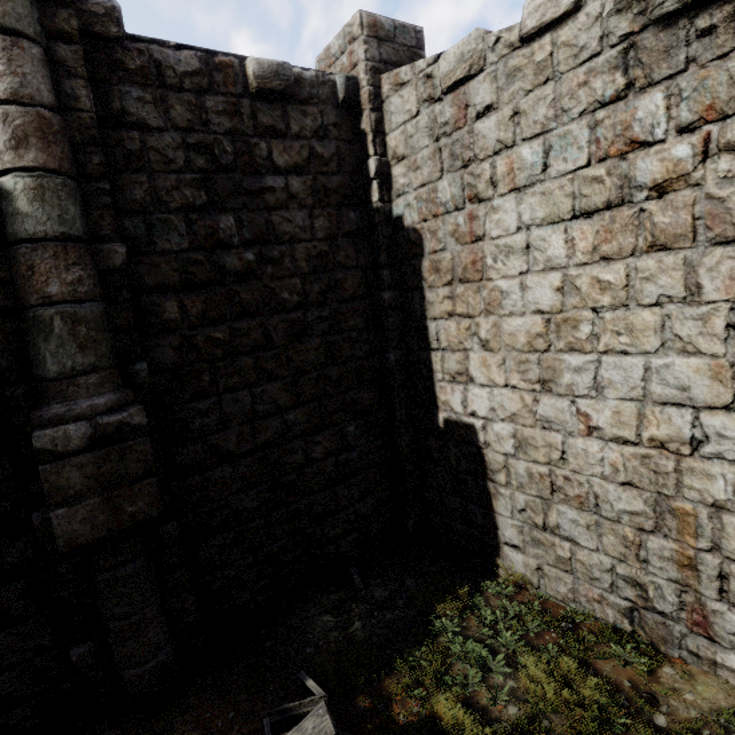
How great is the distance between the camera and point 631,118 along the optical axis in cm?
411

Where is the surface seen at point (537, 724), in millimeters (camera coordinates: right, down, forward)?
(1620, 3416, 4026)

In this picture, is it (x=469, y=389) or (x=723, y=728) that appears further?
(x=469, y=389)

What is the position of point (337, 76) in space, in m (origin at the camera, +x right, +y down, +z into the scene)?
(-0.46, -4.30, 6.50)

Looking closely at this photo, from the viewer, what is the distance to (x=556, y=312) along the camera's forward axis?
16.3 ft

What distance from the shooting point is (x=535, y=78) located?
15.6ft

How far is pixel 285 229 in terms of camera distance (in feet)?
20.2

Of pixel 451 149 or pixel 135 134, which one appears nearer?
pixel 135 134

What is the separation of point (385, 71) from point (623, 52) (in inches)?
146

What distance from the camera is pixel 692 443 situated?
4.11 meters

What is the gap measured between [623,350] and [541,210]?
1768 millimetres

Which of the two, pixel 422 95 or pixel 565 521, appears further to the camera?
pixel 422 95

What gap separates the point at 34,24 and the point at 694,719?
8.84 metres

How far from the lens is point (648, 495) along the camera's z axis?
177 inches

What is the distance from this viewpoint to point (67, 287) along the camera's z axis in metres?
4.16

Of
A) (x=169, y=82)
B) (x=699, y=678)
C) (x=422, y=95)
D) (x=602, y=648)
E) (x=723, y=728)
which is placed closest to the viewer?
(x=723, y=728)

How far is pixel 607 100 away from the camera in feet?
13.9

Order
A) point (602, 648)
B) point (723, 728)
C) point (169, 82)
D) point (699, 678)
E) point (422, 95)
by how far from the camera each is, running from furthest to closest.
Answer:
point (422, 95), point (169, 82), point (602, 648), point (699, 678), point (723, 728)

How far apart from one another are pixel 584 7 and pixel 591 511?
5.18 metres

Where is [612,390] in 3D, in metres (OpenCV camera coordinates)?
(2.57, 0.25, 4.61)

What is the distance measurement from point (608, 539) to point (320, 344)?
450 centimetres

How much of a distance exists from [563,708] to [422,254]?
5633 mm

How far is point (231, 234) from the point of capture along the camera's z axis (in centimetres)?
573
